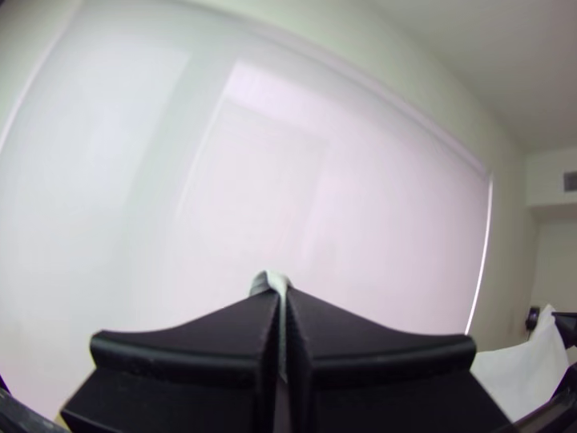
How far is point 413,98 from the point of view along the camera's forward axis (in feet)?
3.06

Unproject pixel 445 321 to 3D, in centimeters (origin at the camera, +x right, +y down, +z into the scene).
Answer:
(63.8, 42.0, 93.3)

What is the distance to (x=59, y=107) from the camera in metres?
0.51

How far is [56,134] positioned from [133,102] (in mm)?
236

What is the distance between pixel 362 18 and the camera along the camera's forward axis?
883mm

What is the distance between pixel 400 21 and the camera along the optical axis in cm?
90.0

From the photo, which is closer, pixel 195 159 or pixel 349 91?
pixel 195 159

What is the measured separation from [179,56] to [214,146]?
0.30m

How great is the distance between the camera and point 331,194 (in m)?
0.77

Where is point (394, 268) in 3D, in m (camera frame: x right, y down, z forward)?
(0.343, 0.166, 0.840)

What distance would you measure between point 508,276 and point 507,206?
38.9 cm

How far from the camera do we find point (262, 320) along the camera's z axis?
0.06 meters

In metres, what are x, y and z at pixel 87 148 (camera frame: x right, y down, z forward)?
(-0.502, -0.173, 0.548)

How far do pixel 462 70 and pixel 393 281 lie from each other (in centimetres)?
105.4

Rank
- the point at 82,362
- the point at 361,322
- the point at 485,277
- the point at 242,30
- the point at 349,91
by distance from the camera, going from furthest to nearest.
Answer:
the point at 485,277 → the point at 349,91 → the point at 242,30 → the point at 82,362 → the point at 361,322

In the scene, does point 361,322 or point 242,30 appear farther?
point 242,30

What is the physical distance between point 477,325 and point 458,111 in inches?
39.92

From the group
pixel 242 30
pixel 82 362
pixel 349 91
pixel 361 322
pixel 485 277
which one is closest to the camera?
pixel 361 322

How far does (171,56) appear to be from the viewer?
632 millimetres

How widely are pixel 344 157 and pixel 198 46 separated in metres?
0.54

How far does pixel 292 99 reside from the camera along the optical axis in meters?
0.75

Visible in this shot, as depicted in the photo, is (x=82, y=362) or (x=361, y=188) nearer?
(x=82, y=362)

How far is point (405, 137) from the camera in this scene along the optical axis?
897 mm
